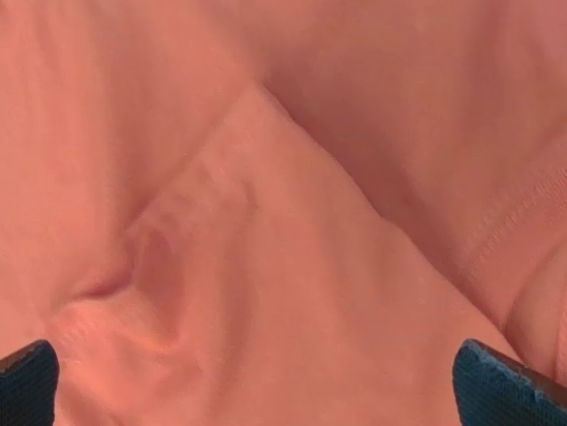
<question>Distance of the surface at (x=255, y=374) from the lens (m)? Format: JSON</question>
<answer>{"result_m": 0.262}</answer>
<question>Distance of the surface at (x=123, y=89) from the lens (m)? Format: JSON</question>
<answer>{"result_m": 0.259}</answer>
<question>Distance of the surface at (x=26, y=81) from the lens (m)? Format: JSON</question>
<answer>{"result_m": 0.268}</answer>
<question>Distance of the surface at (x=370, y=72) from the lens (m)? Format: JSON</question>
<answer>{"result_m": 0.237}</answer>
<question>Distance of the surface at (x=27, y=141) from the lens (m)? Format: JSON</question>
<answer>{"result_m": 0.272}</answer>
